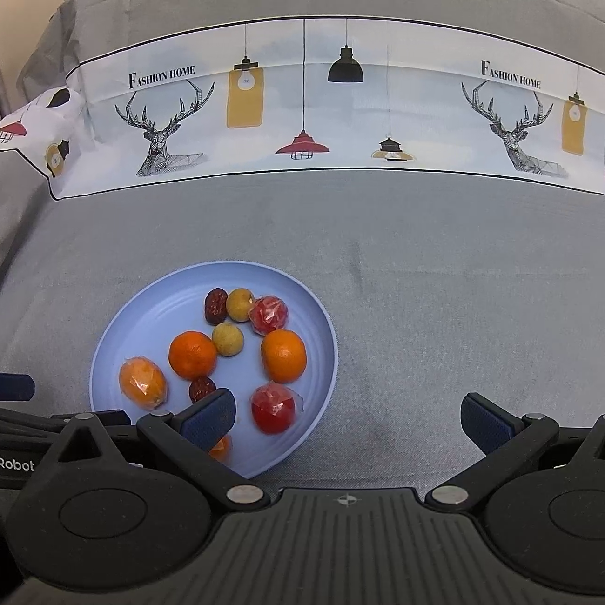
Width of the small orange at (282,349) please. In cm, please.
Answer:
3
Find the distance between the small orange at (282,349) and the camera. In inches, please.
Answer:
9
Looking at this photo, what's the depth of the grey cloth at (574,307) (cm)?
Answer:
31
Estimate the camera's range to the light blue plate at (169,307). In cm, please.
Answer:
29
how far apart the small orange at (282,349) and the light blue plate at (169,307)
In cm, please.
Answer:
13
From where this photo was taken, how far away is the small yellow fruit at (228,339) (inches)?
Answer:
10
